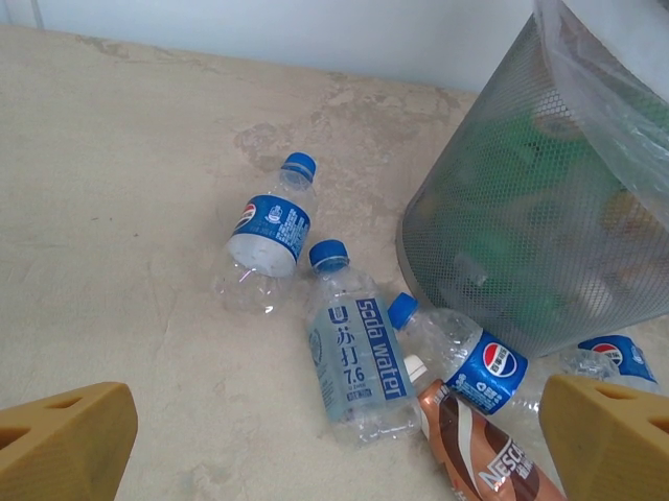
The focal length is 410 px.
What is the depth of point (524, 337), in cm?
33.4
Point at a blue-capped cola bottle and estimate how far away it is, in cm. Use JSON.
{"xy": [262, 245], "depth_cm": 30.8}
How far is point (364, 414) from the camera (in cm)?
26.3
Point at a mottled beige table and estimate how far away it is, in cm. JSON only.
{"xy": [127, 157], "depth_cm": 37.5}
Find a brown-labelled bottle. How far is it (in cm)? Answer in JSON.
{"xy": [491, 459], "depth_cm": 27.2}
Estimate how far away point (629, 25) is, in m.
0.183
